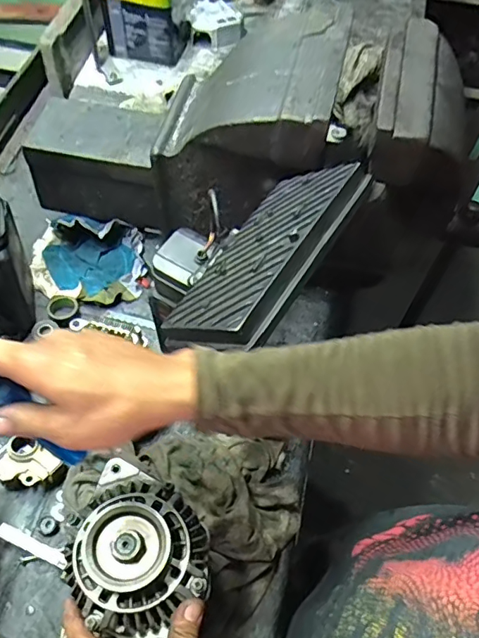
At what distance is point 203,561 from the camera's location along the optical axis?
39.0 cm

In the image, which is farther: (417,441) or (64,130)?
(64,130)

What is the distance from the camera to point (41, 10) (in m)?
1.261

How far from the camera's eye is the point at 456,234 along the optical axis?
65.7 cm

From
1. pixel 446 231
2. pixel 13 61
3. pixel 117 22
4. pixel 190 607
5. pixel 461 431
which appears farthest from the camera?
pixel 13 61

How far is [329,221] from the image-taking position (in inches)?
17.26

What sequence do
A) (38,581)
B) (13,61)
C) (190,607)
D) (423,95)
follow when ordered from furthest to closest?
(13,61)
(423,95)
(38,581)
(190,607)

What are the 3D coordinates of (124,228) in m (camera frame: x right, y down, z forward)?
(-0.161, -0.119, 0.726)

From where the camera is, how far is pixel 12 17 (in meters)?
1.267

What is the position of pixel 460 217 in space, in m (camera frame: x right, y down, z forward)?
(0.272, -0.118, 0.652)

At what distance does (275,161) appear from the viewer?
53.5cm

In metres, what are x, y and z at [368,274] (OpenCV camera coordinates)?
(0.173, -0.053, 0.694)

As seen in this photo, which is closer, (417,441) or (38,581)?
(417,441)

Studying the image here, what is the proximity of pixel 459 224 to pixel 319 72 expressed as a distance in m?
0.261

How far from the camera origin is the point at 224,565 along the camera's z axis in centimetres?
48.4

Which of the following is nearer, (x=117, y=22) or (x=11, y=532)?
(x=11, y=532)

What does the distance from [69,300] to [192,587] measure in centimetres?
44.5

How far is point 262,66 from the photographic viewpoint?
22.40 inches

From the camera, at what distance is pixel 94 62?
0.979m

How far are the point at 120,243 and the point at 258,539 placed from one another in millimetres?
471

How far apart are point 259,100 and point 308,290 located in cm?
26.7

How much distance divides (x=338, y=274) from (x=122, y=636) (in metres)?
0.521

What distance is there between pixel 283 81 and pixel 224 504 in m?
0.427
